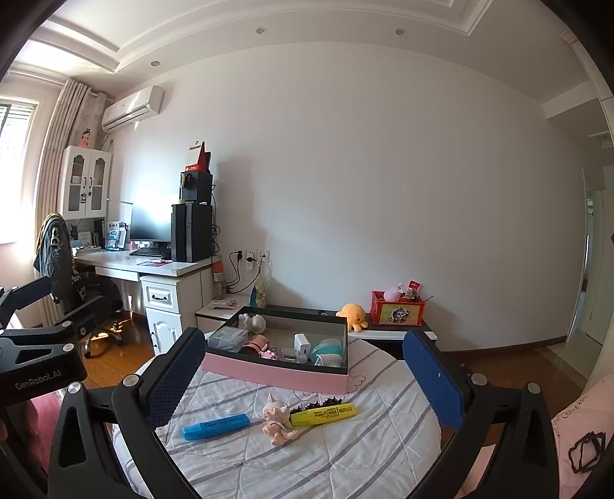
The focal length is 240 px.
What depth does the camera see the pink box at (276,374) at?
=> About 38.1 cm.
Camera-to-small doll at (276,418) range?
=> About 27.8 cm.
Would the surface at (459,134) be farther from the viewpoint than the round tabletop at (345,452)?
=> Yes.
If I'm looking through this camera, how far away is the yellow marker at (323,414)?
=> About 30.2 cm.
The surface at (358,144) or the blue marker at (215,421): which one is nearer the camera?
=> The blue marker at (215,421).
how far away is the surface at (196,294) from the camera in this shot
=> About 134.9 cm.
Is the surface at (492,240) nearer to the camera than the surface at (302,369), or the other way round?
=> The surface at (302,369).
